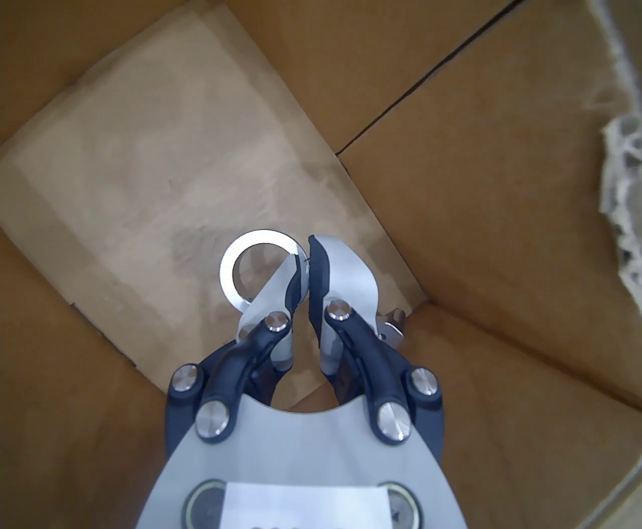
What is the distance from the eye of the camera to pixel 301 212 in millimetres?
177

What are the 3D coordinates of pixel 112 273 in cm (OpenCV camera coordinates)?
(-13.7, 1.4, 16.4)

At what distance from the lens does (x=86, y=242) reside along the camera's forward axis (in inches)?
6.21

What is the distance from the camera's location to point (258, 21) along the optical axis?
130 millimetres

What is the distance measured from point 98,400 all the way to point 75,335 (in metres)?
0.05

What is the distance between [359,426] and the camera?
0.06 m

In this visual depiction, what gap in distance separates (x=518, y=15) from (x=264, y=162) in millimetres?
147

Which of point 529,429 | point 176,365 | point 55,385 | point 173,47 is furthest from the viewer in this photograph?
point 176,365

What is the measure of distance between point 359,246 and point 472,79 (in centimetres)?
13.5

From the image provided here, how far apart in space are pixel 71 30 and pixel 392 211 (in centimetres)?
21.0

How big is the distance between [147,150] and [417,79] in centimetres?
16.3

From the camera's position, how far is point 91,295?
164mm

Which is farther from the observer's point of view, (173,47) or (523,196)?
(173,47)

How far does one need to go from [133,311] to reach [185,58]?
0.18 metres

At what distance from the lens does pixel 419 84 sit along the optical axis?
0.08 m

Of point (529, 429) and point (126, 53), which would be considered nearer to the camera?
point (529, 429)

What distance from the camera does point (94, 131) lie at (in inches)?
5.82

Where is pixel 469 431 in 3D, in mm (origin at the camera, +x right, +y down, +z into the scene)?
(81, 90, 112)

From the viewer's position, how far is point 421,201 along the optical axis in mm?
123

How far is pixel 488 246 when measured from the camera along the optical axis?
0.330 feet

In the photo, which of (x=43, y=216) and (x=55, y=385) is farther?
(x=43, y=216)

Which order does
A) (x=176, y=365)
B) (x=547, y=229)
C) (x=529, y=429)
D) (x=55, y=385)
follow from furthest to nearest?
(x=176, y=365) → (x=55, y=385) → (x=529, y=429) → (x=547, y=229)

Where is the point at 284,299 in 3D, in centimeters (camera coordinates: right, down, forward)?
(-1.0, 1.8, 9.9)
